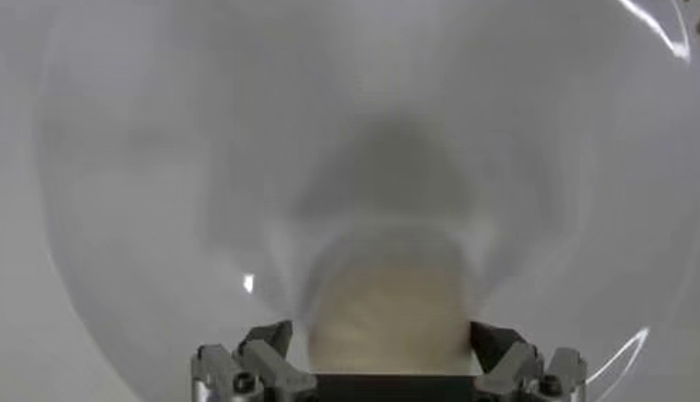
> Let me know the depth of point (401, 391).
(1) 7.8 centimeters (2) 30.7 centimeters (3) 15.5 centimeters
3
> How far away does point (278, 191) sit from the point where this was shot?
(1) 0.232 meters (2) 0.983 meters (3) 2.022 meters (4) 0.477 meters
1
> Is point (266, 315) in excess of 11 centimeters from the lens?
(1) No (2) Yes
2
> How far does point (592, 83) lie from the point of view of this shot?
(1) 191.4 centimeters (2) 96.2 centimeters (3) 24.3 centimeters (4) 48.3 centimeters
3
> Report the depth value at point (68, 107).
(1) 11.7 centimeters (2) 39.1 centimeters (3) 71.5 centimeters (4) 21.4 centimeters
4
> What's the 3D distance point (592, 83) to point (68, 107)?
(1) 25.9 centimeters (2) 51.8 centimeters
1
